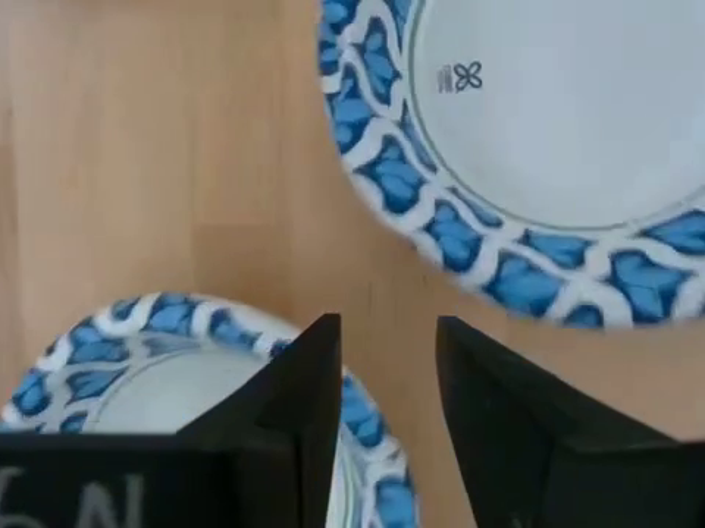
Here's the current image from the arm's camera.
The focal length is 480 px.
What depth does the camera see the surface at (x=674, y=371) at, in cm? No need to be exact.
20 centimetres
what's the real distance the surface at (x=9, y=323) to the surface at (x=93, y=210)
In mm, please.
72 millimetres
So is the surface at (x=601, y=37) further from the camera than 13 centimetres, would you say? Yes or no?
Yes
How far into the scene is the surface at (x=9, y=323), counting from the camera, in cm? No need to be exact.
23 centimetres
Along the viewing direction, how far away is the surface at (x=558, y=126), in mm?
184 millimetres
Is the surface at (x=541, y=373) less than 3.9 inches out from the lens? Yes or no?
Yes
